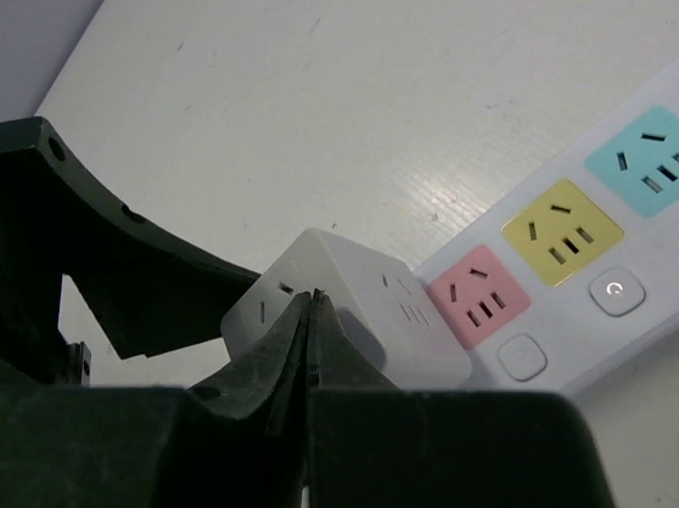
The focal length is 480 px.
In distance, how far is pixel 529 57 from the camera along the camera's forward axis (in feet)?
0.815

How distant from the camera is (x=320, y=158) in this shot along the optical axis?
0.311 m

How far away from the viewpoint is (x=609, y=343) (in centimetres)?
17.5

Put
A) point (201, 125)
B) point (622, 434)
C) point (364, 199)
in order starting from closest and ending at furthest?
point (622, 434), point (364, 199), point (201, 125)

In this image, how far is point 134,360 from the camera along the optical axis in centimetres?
36.1

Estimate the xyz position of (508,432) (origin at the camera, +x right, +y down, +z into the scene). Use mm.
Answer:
(11, 12, 32)

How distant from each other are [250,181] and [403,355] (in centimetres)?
22.1

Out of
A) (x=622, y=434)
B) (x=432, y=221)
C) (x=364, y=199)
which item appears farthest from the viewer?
(x=364, y=199)

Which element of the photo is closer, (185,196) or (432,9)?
(432,9)

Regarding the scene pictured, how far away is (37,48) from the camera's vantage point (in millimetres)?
570

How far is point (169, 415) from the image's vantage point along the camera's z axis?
0.033 metres

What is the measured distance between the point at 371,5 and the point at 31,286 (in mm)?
280

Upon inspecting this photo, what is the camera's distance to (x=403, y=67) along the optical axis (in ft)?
0.959

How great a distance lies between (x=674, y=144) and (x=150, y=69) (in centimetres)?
44.8

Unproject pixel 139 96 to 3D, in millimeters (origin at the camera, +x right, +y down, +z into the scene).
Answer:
(-198, -155, 463)

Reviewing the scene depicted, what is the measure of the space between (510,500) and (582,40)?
262 mm

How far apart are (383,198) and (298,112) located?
4.08 inches

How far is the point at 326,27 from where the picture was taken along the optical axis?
0.340 meters

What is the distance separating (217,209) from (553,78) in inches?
9.30

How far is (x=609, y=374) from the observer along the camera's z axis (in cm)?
19.5

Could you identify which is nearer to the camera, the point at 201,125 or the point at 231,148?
the point at 231,148

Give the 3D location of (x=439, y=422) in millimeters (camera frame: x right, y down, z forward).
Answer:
(7, 11, 33)

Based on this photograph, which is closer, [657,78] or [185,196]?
[657,78]
